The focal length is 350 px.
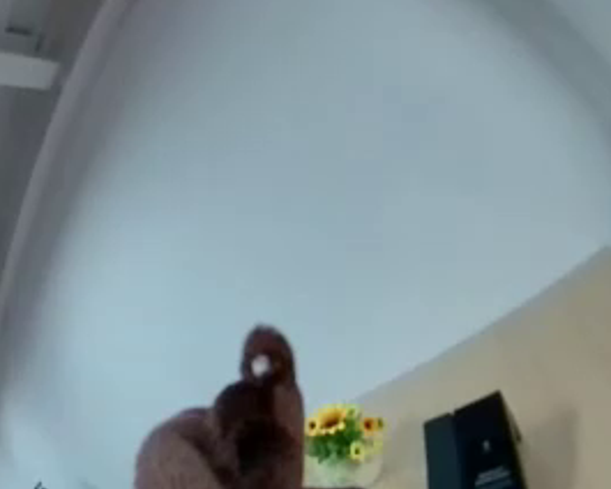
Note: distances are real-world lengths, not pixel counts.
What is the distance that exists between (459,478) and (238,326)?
1.057 metres

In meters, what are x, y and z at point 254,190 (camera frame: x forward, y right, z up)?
(1.222, -0.169, 0.189)

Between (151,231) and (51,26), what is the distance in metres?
1.161

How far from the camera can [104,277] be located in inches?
61.72

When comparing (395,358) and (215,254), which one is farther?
(215,254)

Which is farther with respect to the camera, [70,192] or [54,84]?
[70,192]

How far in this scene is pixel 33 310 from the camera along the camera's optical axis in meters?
1.906

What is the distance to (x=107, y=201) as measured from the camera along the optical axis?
1491 millimetres

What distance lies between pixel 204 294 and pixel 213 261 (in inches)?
5.72

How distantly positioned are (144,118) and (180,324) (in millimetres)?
895

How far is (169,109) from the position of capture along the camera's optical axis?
1.305m

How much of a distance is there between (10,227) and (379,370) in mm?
2207

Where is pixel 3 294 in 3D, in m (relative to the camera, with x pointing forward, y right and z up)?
(1.928, -2.190, -0.256)

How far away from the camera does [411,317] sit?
107.5 centimetres

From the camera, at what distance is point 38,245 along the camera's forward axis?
1.767 m

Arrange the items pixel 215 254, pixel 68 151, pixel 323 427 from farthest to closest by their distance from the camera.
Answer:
1. pixel 68 151
2. pixel 215 254
3. pixel 323 427

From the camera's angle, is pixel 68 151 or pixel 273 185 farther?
pixel 68 151

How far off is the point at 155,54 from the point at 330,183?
89.0 cm

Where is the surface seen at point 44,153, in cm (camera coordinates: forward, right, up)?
(148.5, -127.5, 54.4)

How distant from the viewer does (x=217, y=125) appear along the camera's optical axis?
124.4cm

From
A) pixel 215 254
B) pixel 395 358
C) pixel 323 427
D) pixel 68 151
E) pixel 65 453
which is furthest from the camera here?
pixel 65 453

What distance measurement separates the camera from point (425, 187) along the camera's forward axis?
1.035 meters

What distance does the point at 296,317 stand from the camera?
1.218m
